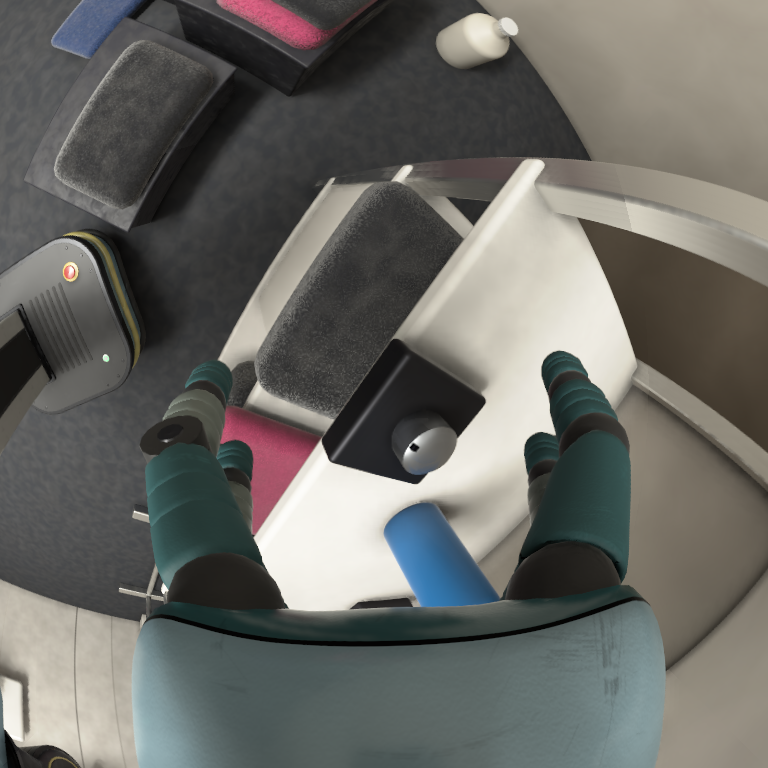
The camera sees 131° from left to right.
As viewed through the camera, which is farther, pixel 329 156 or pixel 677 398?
pixel 329 156

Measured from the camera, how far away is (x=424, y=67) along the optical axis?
0.760 m

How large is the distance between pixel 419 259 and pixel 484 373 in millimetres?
158

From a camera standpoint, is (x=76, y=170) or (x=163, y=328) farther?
(x=163, y=328)

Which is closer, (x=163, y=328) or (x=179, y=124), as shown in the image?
(x=179, y=124)

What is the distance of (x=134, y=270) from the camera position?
2.542 feet

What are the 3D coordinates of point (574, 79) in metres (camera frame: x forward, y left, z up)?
(0.771, -0.741, 1.184)

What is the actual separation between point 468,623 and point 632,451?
56.6cm

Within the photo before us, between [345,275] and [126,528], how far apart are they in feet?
5.538

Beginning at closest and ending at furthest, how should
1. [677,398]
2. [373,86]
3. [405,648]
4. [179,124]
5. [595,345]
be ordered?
1. [405,648]
2. [595,345]
3. [677,398]
4. [179,124]
5. [373,86]

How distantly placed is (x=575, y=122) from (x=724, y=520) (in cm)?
159.0

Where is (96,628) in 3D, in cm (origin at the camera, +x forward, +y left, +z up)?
(128.8, 203.0, -172.6)

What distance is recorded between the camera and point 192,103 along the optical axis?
0.453 m

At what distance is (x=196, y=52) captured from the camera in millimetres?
399

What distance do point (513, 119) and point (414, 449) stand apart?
1388 millimetres

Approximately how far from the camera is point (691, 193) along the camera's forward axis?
0.364ft

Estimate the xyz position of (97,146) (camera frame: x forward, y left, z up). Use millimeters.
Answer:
(389, 596, 494)

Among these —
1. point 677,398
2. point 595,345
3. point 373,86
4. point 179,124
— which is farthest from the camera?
point 373,86

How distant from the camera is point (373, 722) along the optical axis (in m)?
0.019

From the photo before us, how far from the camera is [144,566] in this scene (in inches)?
53.28

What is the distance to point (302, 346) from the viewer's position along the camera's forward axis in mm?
364

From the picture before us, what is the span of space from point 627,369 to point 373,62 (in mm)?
1096

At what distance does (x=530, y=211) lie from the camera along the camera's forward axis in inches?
8.81
